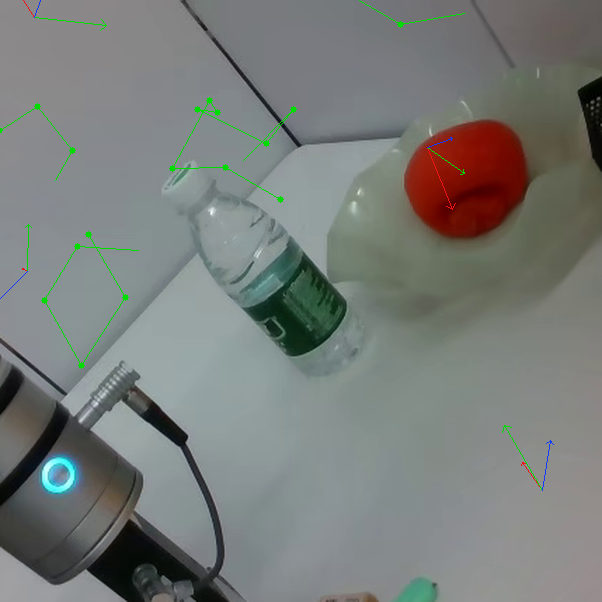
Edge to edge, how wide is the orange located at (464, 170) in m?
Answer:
0.083
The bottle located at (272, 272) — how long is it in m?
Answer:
0.182
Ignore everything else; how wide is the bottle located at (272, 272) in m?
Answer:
0.060
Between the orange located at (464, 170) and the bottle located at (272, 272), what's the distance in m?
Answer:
0.152
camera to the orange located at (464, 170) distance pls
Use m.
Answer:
0.591
